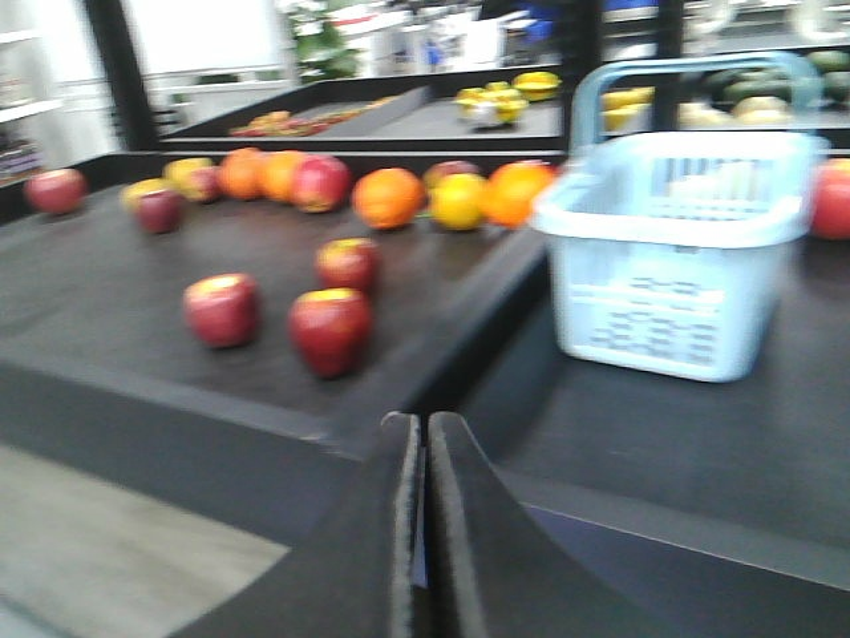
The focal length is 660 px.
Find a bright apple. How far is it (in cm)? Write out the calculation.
Location: (328, 319)
Opposite edges: (330, 289), (330, 378)
Apparent size = 378 - 289 = 89 px
Physical size: about 8.7 cm
Depth = focal length * physical size / apparent size = 660 * 8.7 / 89 = 64.5 cm
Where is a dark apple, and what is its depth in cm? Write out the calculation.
Location: (57, 192)
Opposite edges: (55, 169), (55, 213)
Apparent size = 213 - 169 = 44 px
Physical size: about 8.8 cm
Depth = focal length * physical size / apparent size = 660 * 8.8 / 44 = 132.0 cm
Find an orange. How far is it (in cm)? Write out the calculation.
Location: (388, 196)
Opposite edges: (352, 198), (424, 198)
Apparent size = 424 - 352 = 72 px
Physical size: about 11.1 cm
Depth = focal length * physical size / apparent size = 660 * 11.1 / 72 = 101.8 cm
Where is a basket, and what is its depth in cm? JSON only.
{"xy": [671, 229], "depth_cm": 49.2}
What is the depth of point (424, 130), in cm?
163.2
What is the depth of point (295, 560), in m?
0.072
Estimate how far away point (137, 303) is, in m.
0.896
